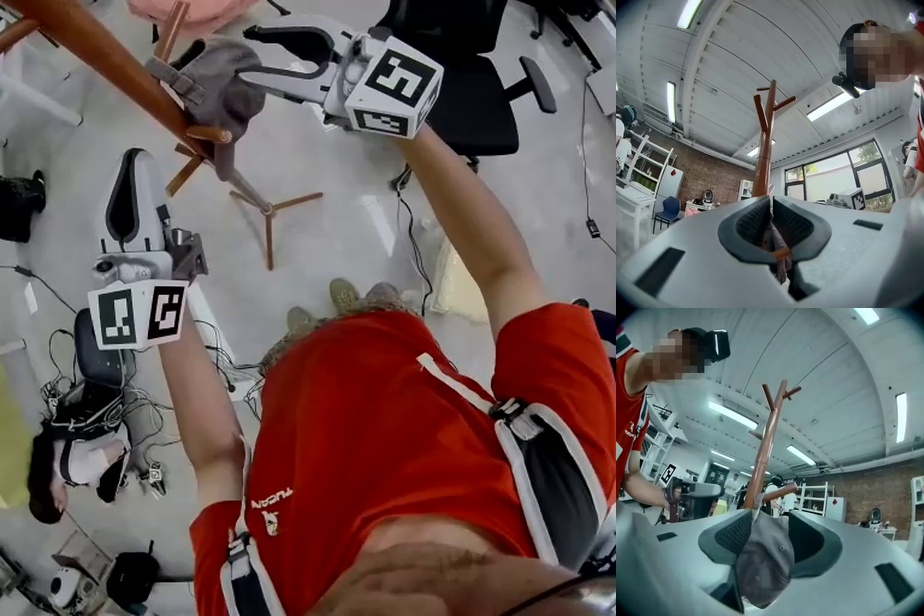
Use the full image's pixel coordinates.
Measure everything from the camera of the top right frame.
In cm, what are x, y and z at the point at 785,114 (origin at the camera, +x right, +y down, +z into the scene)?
(32.1, -80.3, 173.6)

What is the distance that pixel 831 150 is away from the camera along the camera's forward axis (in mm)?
2599

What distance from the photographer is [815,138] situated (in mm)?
2631

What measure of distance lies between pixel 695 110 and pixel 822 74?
295.6 cm

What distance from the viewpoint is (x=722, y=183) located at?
3.195 metres

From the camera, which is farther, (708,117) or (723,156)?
(723,156)

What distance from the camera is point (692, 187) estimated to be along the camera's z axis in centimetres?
246.7

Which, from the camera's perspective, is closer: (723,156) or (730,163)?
(723,156)

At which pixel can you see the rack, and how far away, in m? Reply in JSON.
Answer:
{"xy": [764, 150], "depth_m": 0.210}

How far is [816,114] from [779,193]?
3241mm

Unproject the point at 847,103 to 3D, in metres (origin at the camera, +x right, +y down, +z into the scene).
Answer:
(1.701, -1.128, 1.464)

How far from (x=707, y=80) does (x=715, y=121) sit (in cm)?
113.7

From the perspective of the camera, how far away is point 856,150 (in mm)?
2187

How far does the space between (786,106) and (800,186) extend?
9.480 feet

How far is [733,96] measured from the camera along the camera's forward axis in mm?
1633

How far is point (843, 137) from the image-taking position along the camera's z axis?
2.324 m

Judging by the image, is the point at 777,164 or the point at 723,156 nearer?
the point at 723,156

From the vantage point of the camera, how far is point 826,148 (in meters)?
2.695
